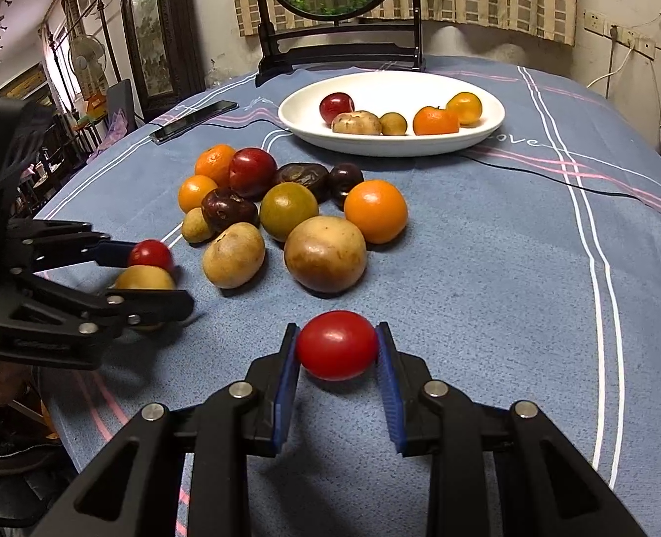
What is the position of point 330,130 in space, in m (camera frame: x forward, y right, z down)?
(0.307, -0.001, -0.149)

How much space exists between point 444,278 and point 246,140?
283 millimetres

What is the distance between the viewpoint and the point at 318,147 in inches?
11.12

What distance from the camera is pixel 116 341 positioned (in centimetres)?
15.3

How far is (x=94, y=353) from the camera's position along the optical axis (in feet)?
0.312

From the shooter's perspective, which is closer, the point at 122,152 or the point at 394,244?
the point at 394,244

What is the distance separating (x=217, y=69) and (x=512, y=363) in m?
1.838

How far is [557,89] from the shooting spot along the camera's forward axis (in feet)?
1.198

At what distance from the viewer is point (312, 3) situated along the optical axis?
0.453 meters

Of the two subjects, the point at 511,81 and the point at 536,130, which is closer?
the point at 536,130

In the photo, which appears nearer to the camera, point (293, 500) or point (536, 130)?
point (293, 500)

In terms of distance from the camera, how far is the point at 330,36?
41.07 inches

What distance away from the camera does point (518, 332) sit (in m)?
0.128

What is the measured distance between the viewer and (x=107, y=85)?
155.5 centimetres

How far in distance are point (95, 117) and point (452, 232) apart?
300.9 cm

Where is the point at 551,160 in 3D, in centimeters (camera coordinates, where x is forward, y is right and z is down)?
(22.2, 21.3, -10.2)

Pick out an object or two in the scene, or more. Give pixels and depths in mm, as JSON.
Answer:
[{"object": "small red tomato", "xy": [337, 345], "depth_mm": 102}, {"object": "dark stand", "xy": [339, 57], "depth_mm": 531}, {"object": "blue striped cloth", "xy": [492, 279], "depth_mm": 152}]

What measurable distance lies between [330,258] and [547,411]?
5.04 inches
